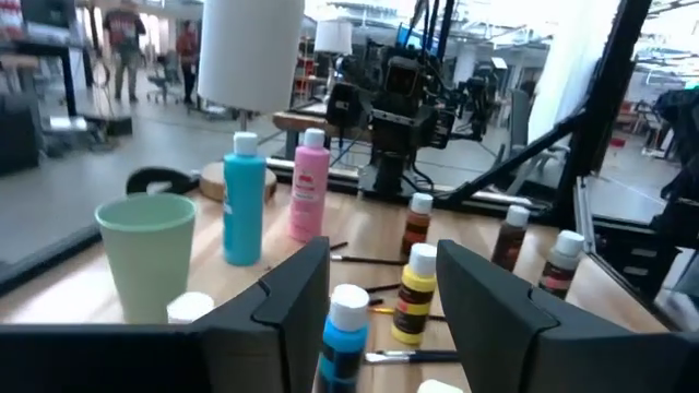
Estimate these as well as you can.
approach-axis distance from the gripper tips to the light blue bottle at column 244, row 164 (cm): 30.5
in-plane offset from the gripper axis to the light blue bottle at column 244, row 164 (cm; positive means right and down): [-13.7, 4.7]
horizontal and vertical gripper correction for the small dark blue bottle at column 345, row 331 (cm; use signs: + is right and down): [-1.5, 12.1]
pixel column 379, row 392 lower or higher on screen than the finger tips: lower
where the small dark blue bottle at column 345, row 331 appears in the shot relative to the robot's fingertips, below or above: below
